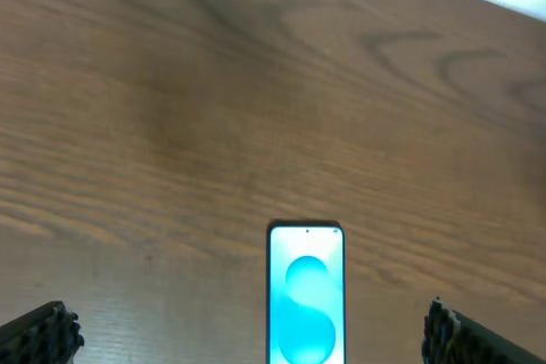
Query: distance gripper fingertips→the phone at <307, 311> (inches)?
Result: 10in
